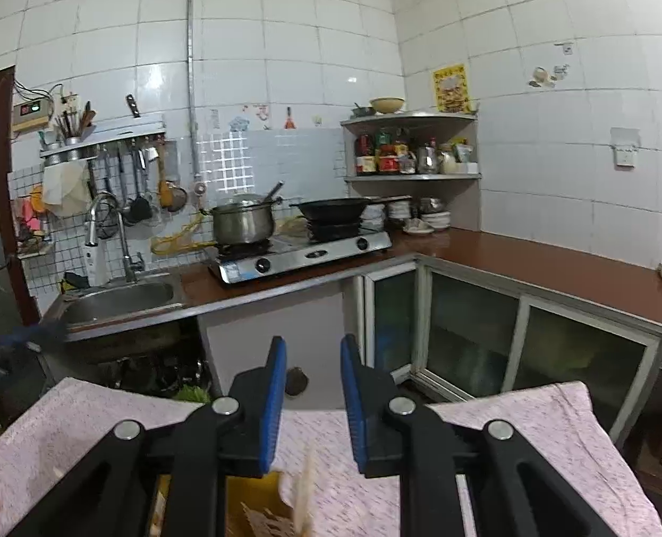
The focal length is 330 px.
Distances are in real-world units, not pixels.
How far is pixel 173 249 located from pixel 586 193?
6.148 feet

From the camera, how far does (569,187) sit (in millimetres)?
1162

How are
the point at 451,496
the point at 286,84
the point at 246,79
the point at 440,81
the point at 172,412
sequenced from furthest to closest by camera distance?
the point at 440,81
the point at 286,84
the point at 246,79
the point at 172,412
the point at 451,496

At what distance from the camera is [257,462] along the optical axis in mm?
64

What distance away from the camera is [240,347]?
1.090 metres

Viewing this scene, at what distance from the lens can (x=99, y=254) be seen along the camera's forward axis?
1.152 m

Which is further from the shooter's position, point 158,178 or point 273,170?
point 273,170

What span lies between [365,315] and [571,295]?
30.84 inches

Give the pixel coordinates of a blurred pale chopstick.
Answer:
(305,516)

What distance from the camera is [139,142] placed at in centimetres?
113.5

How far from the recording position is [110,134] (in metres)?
1.041

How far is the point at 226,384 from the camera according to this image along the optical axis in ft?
3.507

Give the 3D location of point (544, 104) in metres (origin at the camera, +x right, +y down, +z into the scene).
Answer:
(1.010, -0.747, 1.136)

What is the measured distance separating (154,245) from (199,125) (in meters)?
0.585

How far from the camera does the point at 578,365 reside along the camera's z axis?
817 millimetres

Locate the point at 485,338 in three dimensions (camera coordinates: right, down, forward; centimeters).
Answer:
(61.5, 27.8, 117.3)

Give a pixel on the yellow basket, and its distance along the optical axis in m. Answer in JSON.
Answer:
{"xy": [257, 516], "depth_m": 0.218}

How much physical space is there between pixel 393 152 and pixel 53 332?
169.5 centimetres

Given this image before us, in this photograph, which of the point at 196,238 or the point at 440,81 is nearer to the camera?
the point at 196,238
